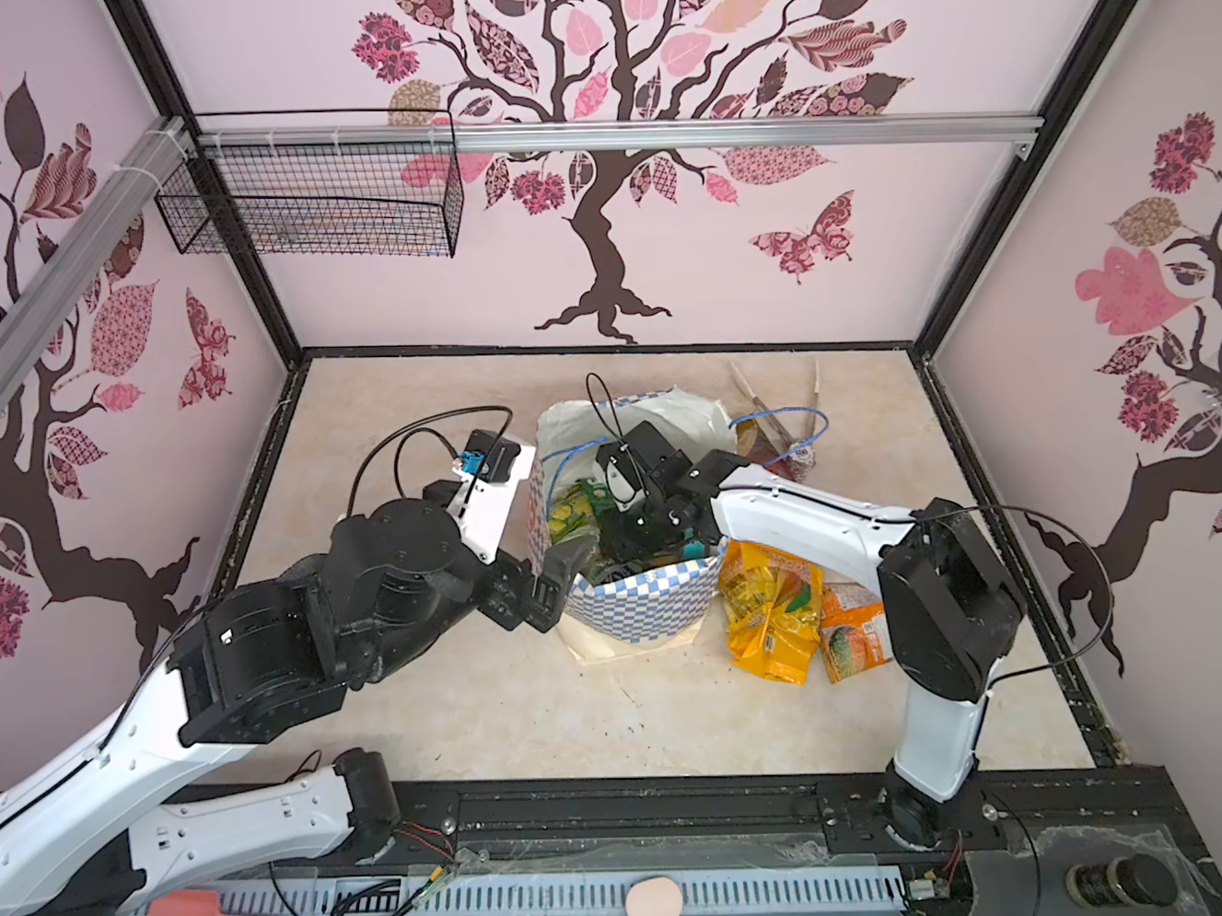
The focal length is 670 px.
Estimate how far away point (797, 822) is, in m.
0.77
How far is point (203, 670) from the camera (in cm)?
39.0
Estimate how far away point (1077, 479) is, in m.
0.82
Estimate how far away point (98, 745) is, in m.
0.39
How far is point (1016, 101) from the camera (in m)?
0.94
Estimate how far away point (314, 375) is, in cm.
122.6
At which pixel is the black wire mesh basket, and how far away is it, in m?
(330, 177), 0.957 m
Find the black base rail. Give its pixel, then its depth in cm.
(996, 876), 72.6 cm
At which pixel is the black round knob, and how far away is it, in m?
(1141, 877), 0.637 m
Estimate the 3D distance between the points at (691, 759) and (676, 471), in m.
0.37
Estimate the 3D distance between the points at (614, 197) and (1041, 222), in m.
0.63
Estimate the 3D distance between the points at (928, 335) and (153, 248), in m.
1.25
